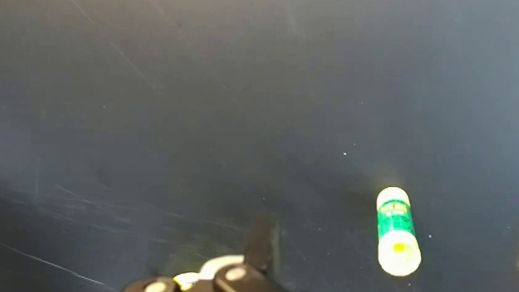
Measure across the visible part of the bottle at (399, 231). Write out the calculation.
Actual size ≈ 2.8 cm
Endpoints: (378, 232), (414, 231)
Size in pixels = sqrt((414 - 378)^2 + (232 - 231)^2) = 36 px
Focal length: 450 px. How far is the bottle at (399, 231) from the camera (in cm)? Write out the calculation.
Depth = focal length * actual size / size in pixels = 450 * 2.8 / 36 = 35.0 cm
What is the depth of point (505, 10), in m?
0.37
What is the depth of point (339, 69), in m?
0.41
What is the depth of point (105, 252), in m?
0.50
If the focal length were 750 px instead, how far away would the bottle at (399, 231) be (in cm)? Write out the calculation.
Depth = focal length * actual size / size in pixels = 750 * 2.8 / 36 = 58.3 cm
